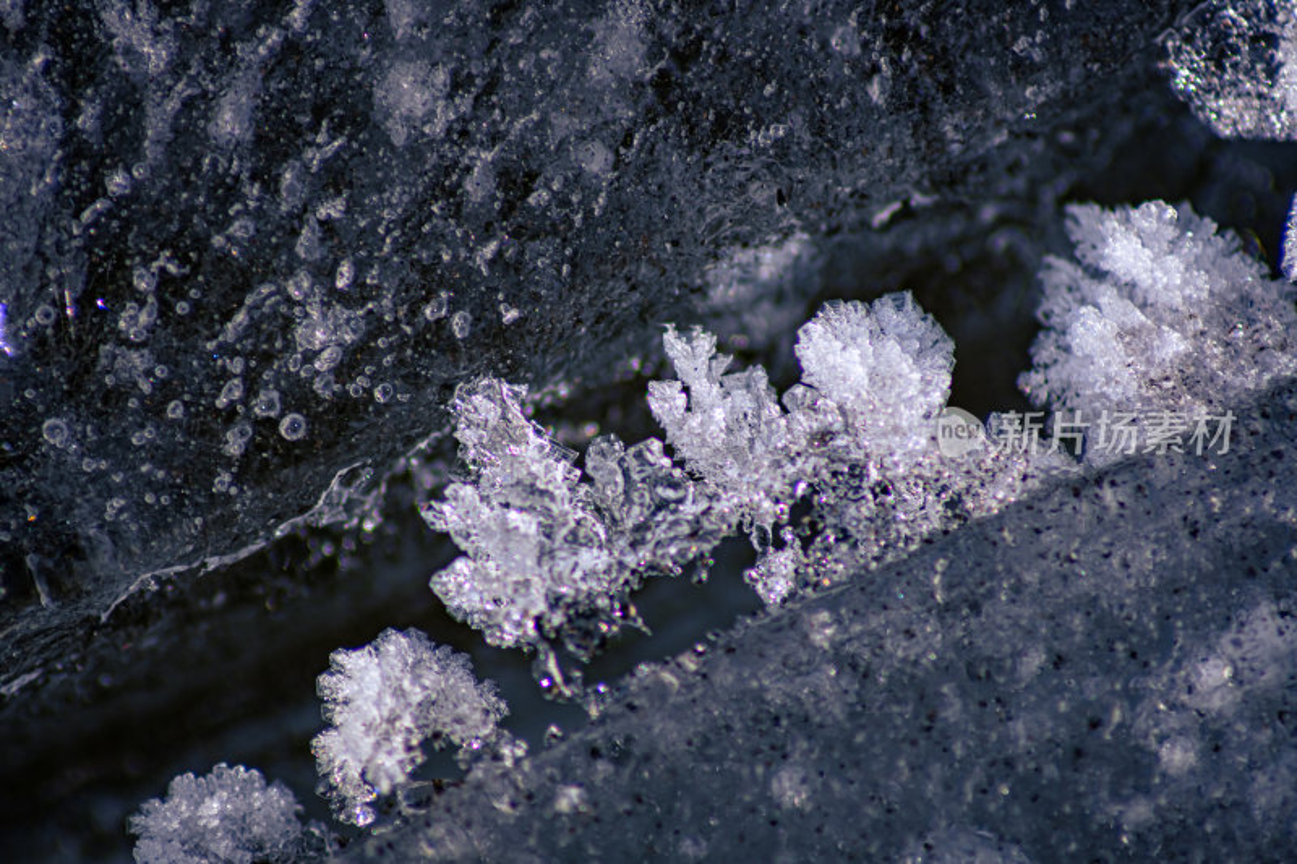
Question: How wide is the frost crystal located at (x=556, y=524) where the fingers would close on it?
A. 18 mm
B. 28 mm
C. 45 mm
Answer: A

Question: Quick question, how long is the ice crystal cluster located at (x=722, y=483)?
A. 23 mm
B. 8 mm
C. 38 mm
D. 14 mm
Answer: C

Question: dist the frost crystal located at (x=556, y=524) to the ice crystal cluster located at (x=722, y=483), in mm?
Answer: 11 mm

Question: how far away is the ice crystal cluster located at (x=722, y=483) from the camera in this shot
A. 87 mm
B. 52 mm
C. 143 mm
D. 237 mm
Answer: A

